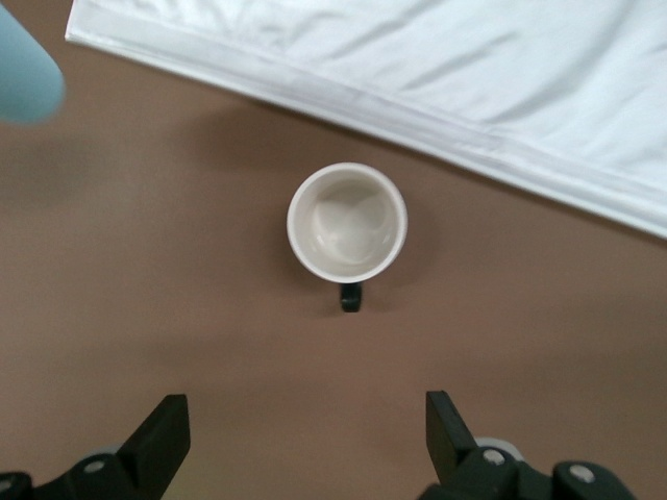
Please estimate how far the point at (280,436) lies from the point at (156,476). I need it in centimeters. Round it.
The point at (280,436) and the point at (156,476) are 32cm apart.
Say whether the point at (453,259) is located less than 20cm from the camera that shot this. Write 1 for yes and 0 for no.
0
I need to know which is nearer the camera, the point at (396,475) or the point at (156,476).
Of the two, the point at (396,475) and the point at (156,476), the one nearest the camera is the point at (156,476).
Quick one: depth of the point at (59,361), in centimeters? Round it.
The photo places the point at (59,361) at a depth of 45cm.
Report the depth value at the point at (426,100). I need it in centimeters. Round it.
From the lens, the point at (426,100) is about 38cm away.
